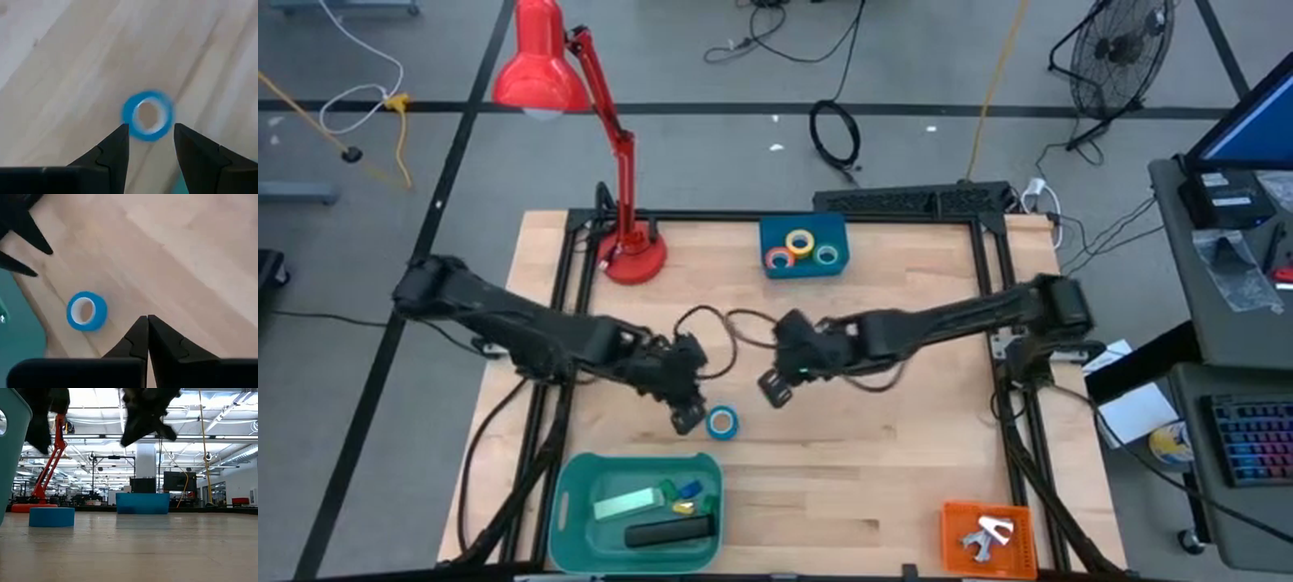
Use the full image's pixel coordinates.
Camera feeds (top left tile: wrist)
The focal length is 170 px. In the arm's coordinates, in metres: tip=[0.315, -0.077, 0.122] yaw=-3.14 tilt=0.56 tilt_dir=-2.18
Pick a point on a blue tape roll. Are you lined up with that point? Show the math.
Blue tape roll: pixel (148, 116)
Going straight down, the gripper lands at: (110, 122)
Gap right in the picture ≈ 0.046 m
Gap up in the picture ≈ 0.009 m
Picture right, in the arm's axes = (cos(yaw), sin(yaw)) = (cos(-3.14), sin(-3.14)) = (-1.000, -0.002)
Picture up, in the arm's axes = (-sin(yaw), cos(yaw)) = (0.002, -1.000)
Move = gap right × picture right + gap up × picture up = 0.046 × (-1.000, -0.002) + 0.009 × (0.002, -1.000) = (-0.046, -0.009) m
Target = tip + move = (0.315, -0.077) + (-0.046, -0.009) = (0.269, -0.086) m
Length of the move = √((-0.046)² + (-0.009)²) = 0.047 m
Lined up (within 0.02 m)? 0.047 ≥ 0.02, so no
